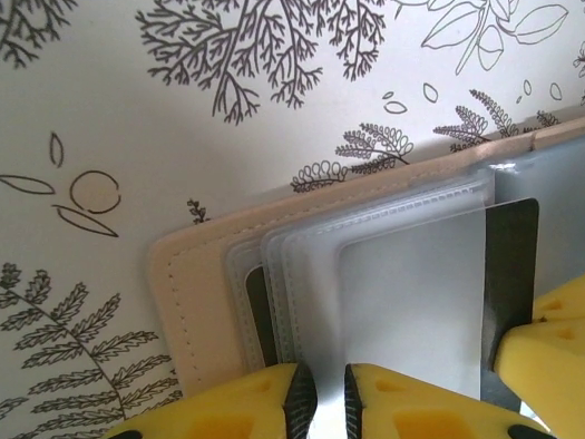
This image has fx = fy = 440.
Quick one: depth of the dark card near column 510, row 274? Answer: Roughly 108 millimetres from the viewpoint.
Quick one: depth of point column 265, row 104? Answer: Roughly 80 millimetres from the viewpoint.
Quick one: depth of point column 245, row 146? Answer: Roughly 81 millimetres from the viewpoint.
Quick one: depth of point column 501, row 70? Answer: Roughly 105 millimetres from the viewpoint.
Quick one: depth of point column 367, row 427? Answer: Roughly 64 millimetres from the viewpoint.
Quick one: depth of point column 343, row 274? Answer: Roughly 89 millimetres from the viewpoint.
